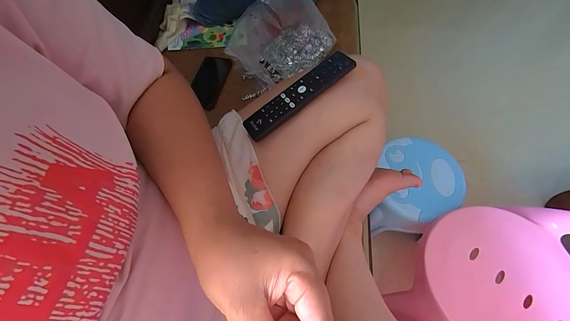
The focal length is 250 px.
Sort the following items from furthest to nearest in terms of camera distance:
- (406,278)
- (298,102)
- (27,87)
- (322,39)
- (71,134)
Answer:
(406,278), (322,39), (298,102), (71,134), (27,87)

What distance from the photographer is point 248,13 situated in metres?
0.560

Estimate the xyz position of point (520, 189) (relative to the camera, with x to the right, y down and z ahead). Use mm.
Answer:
(1018, 125, 1095)

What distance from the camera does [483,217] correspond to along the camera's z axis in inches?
24.26

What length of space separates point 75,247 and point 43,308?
0.032 m

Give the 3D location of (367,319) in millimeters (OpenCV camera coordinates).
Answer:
(101, 195, 310)

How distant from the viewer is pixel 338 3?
758mm

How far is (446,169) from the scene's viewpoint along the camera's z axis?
709 millimetres

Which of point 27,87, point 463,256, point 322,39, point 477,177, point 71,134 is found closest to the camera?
point 27,87

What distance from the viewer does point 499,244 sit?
59.2cm

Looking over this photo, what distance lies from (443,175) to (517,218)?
0.605 ft

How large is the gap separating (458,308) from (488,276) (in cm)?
10.2

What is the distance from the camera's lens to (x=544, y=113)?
1.009 m

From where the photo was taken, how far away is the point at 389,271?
785 millimetres

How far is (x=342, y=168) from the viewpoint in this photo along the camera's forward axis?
34.6cm

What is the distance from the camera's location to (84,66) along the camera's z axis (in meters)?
0.184

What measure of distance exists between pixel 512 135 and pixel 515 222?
55.7 centimetres

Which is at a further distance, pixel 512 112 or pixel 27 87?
pixel 512 112

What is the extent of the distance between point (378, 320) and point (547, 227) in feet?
1.928

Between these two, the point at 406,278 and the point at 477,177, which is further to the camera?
the point at 477,177

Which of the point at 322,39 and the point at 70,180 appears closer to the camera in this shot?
the point at 70,180

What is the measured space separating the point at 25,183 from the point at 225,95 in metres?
0.626

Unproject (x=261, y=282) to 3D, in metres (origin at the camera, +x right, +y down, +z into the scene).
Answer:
(-0.015, 0.078, 0.162)
